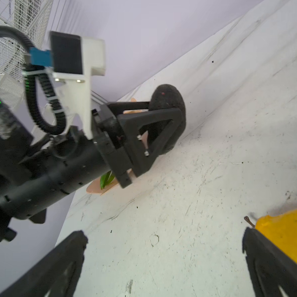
Where does the black fruit located at (x=166, y=100) sit relative to the end effector, in its frame, along all three axes? Roughly is fine. Spell it out. Answer: right: zero centimetres / up: four centimetres / forward: fifteen centimetres
